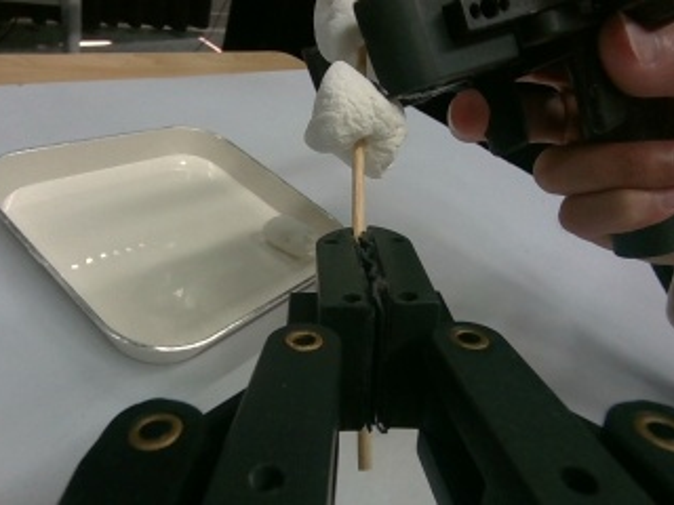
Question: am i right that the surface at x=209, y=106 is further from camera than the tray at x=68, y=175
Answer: yes

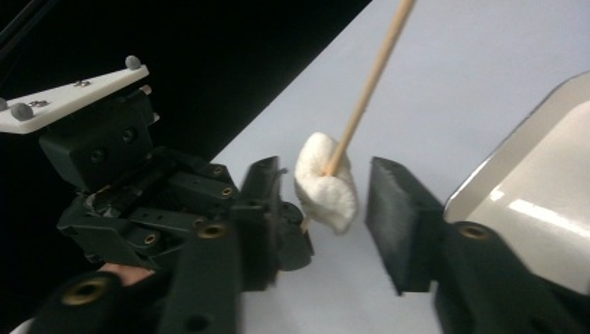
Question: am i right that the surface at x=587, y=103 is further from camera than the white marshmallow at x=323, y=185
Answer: yes

